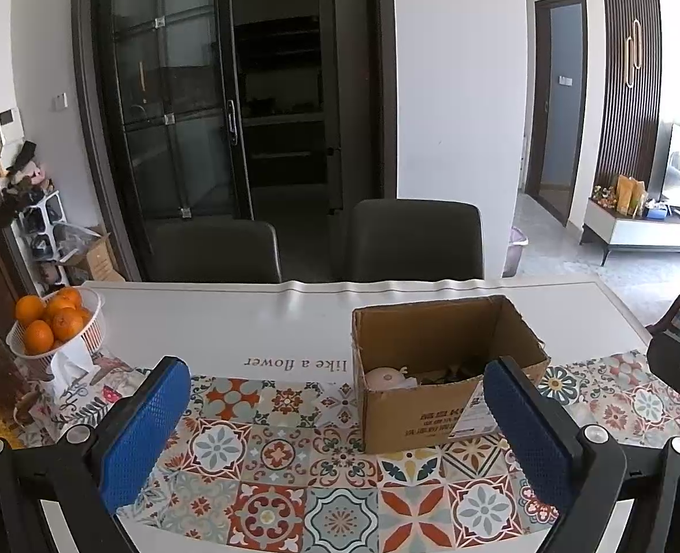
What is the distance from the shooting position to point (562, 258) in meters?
2.290

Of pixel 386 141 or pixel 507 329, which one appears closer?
pixel 507 329

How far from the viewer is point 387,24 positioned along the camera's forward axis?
116.1 cm

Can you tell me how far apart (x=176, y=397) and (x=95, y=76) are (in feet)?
6.604

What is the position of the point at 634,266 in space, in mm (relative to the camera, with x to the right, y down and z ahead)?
(2346, -47, 2119)

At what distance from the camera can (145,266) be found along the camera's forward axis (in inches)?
76.88

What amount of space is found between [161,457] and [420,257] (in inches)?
30.71

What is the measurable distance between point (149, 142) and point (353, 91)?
1070 millimetres

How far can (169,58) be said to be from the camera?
133.4 centimetres

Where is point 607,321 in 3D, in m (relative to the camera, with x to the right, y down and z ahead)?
(0.607, 0.109, 0.637)

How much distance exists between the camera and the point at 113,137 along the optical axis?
1.506 metres

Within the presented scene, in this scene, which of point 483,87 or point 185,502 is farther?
point 483,87

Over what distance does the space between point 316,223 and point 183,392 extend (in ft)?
9.115

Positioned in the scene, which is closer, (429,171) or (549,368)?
(549,368)

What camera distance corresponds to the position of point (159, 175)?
1.669 metres

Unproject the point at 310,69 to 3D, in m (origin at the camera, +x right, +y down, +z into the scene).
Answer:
(-0.274, -1.951, 2.947)

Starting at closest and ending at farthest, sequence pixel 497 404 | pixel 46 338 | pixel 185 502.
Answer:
pixel 497 404 → pixel 185 502 → pixel 46 338

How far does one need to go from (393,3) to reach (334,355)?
1343mm

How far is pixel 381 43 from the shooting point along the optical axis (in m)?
1.212

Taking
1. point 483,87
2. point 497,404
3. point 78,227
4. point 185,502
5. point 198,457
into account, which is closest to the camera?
point 497,404

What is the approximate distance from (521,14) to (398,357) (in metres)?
1.532

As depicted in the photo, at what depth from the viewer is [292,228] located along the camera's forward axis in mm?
2790

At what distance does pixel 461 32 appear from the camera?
3.801 feet
